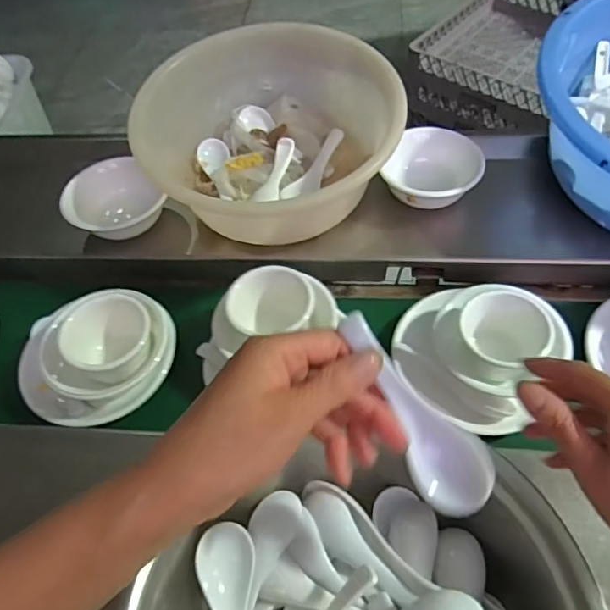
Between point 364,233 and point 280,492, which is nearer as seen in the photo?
point 280,492

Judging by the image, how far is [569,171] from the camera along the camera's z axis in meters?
0.531

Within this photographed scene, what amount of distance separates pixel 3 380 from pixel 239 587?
0.341 meters

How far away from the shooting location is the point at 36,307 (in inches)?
23.29

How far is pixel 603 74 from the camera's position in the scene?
1.888ft

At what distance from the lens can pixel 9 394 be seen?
1.715 feet

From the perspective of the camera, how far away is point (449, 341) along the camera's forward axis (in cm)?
47.5

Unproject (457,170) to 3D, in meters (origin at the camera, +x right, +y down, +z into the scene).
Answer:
(0.168, -0.148, 0.581)

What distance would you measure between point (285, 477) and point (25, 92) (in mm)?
1839

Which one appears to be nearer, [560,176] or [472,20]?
[560,176]

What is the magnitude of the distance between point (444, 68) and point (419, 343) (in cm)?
117.7

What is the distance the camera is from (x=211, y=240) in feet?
1.897

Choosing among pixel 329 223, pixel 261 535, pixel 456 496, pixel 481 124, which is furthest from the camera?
pixel 481 124

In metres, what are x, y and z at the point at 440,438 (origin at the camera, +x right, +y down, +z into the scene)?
(0.071, 0.070, 0.278)

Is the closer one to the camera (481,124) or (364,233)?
(364,233)

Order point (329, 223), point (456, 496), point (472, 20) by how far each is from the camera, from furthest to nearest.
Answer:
point (472, 20) → point (329, 223) → point (456, 496)

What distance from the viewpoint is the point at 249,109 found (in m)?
0.626

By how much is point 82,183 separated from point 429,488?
0.483 m

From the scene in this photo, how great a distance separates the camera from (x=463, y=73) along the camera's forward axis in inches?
54.71

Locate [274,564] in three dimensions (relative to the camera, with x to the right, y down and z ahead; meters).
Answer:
(-0.019, 0.168, 0.340)

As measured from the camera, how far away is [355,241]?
1.873 ft

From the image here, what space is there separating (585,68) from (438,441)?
0.518 metres

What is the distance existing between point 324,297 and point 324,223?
0.091 meters
